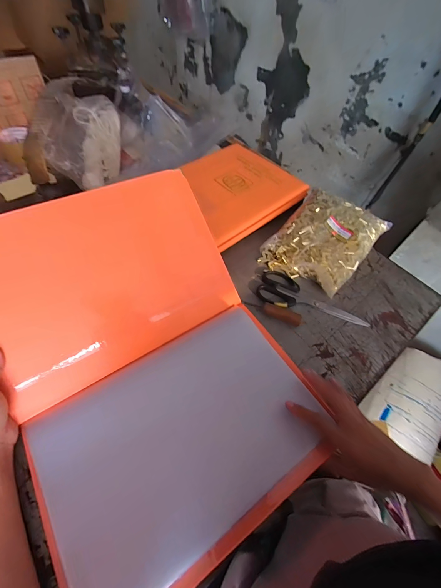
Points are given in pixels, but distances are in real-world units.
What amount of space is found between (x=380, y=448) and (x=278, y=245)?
1.179ft

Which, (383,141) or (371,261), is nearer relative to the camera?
(371,261)

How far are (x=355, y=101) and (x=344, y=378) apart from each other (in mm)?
954

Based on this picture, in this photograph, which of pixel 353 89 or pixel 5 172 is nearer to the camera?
pixel 5 172

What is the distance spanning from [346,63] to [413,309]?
87.9 cm

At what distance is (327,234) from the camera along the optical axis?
0.515m

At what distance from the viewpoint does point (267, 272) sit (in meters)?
0.501

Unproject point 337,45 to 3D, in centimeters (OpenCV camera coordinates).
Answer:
(38.3, -81.2, 86.0)

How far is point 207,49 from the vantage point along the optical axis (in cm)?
129.5

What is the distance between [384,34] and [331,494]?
3.773ft

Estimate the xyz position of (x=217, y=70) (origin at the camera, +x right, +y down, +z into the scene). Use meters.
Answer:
(-0.012, -1.118, 1.313)

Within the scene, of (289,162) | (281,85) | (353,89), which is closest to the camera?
(353,89)

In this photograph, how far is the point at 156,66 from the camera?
5.173 feet

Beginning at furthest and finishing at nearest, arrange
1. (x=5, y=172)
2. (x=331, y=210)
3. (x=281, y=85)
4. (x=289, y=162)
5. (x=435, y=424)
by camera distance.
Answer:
(x=289, y=162)
(x=281, y=85)
(x=435, y=424)
(x=5, y=172)
(x=331, y=210)

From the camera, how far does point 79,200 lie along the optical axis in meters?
0.383

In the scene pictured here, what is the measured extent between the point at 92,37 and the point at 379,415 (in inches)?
49.19

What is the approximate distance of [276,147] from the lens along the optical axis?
124.1 centimetres

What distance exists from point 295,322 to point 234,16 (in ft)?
4.536

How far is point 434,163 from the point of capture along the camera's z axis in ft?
2.243

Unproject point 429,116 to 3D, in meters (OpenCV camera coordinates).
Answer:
(0.545, -0.462, 0.685)

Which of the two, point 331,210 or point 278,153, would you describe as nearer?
point 331,210

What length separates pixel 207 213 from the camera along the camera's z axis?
0.517 metres

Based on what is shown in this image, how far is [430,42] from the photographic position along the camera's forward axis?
2.178ft
